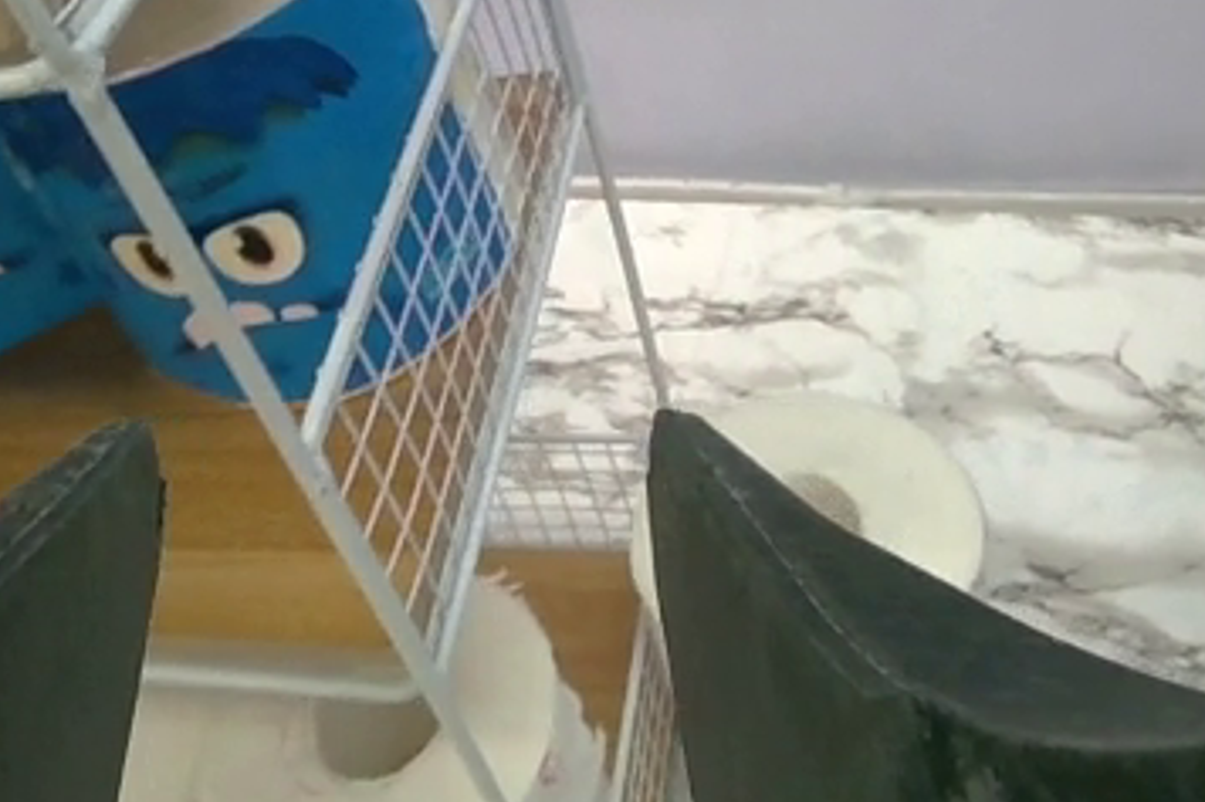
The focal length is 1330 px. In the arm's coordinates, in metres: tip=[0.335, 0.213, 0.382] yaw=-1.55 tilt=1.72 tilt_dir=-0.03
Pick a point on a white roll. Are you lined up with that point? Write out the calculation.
White roll: at (868, 468)
Where the gripper would land, going straight down: below the picture
Error right in the picture ~ 0.074 m
Error up in the picture ~ 0.181 m
Picture right, in the arm's axes = (cos(yaw), sin(yaw)) = (cos(-1.55), sin(-1.55)) = (0.021, -1.000)
Picture up, in the arm's axes = (-sin(yaw), cos(yaw)) = (1.000, 0.021)
Move = error right * picture right + error up * picture up = 0.074 * (0.021, -1.000) + 0.181 * (1.000, 0.021) = (0.183, -0.070) m
New position = tip + move = (0.335, 0.213) + (0.183, -0.070) = (0.518, 0.143) m
Distance to move = sqrt(0.183**2 + (-0.070)**2) = 0.196 m
Lined up (within 0.02 m)? 0.196 >= 0.02, so no
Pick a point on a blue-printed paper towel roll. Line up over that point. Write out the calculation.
Blue-printed paper towel roll: at (275, 62)
Where the gripper would land, going straight down: below the picture
Error right in the picture ~ -0.033 m
Error up in the picture ~ 0.123 m
Picture right, in the arm's axes = (cos(yaw), sin(yaw)) = (cos(-1.55), sin(-1.55)) = (0.021, -1.000)
Picture up, in the arm's axes = (-sin(yaw), cos(yaw)) = (1.000, 0.021)
Move = error right * picture right + error up * picture up = -0.033 * (0.021, -1.000) + 0.123 * (1.000, 0.021) = (0.122, 0.036) m
New position = tip + move = (0.335, 0.213) + (0.122, 0.036) = (0.457, 0.249) m
Distance to move = sqrt(0.122**2 + 0.036**2) = 0.127 m
Lined up to begin with (within 0.02 m)? 0.127 >= 0.02, so no
